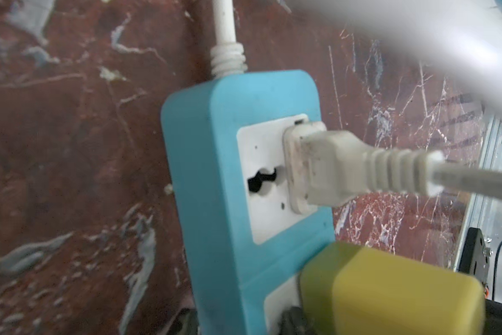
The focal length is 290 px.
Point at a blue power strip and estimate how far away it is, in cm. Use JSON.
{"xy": [237, 270], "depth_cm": 8.3}
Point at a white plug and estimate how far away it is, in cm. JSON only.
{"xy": [336, 167], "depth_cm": 8.6}
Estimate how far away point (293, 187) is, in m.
0.09
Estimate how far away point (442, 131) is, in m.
0.28
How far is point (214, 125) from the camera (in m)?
0.08
